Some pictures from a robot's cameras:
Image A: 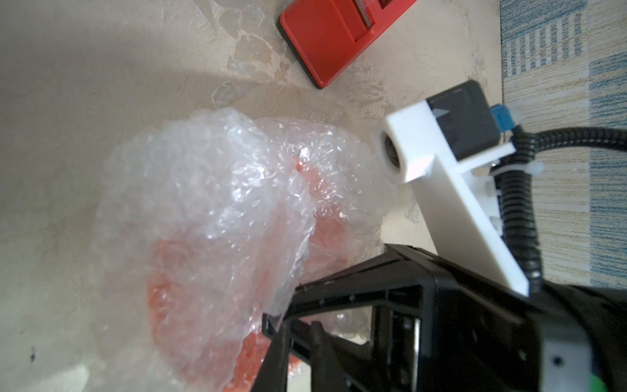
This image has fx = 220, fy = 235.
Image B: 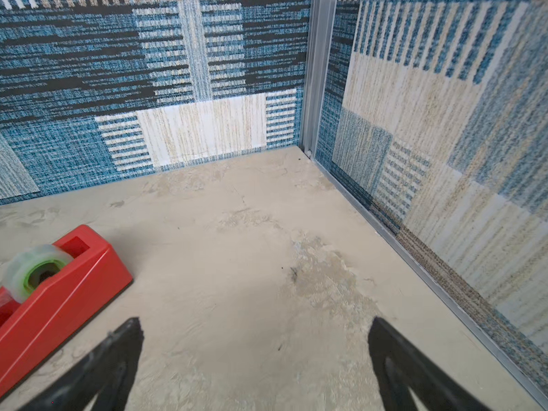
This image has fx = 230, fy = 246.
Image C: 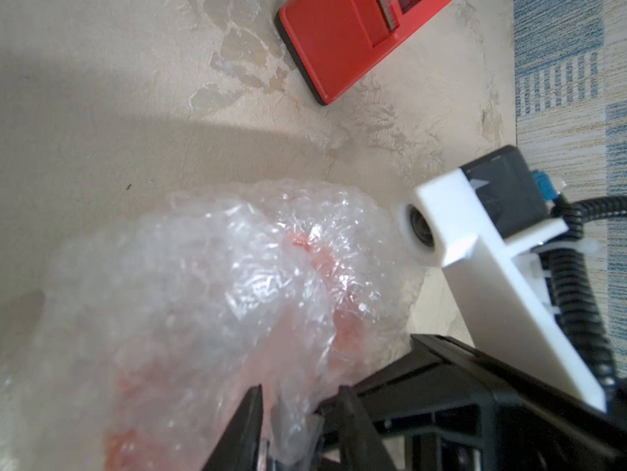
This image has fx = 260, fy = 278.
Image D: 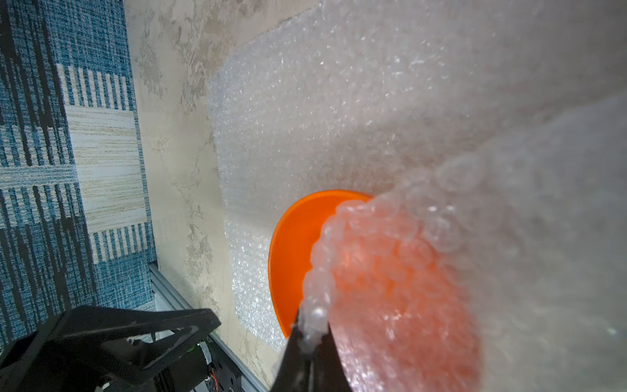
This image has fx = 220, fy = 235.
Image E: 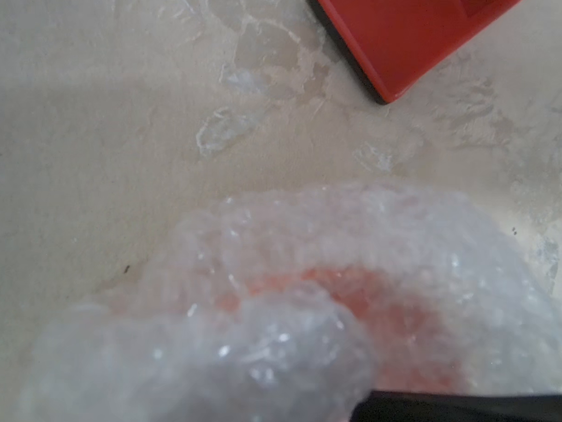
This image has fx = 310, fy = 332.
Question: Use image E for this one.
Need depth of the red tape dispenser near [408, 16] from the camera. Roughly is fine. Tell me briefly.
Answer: The depth is 13 cm.

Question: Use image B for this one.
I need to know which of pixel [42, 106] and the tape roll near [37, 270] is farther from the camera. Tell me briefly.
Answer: Pixel [42, 106] is the farther one.

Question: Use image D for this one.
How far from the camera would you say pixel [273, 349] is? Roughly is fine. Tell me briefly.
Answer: 27 cm.

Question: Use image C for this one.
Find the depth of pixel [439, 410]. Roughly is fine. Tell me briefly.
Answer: The depth is 9 cm.

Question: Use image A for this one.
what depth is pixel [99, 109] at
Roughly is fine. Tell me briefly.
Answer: It's 12 cm away.

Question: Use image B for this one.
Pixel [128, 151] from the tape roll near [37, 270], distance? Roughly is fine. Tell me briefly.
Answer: Straight line: 30 cm.

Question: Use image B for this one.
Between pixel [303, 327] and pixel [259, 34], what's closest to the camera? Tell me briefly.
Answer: That would be pixel [303, 327].

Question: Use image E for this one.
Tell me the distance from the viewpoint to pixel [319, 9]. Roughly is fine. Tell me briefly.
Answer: Roughly 14 cm.

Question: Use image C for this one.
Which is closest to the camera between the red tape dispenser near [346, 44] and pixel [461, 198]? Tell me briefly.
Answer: Pixel [461, 198] is the nearer one.

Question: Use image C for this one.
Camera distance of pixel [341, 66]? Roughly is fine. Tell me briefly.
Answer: I'd say 16 cm.

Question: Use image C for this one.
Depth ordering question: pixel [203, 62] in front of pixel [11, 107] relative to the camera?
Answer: Nope

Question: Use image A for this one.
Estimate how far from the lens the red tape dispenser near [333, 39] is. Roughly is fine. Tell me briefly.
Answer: 16 cm.

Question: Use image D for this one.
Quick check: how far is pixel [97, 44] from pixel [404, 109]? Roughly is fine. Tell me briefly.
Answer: Roughly 65 cm in a straight line.

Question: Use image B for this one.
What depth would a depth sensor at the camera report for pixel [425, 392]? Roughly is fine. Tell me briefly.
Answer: 7 cm.

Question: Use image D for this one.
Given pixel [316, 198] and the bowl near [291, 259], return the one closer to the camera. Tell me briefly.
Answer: That would be pixel [316, 198].

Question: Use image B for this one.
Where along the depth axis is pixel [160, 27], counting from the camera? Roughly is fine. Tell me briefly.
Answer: About 36 cm.

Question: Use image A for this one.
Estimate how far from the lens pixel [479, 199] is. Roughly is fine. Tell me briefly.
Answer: Somewhere near 10 cm.

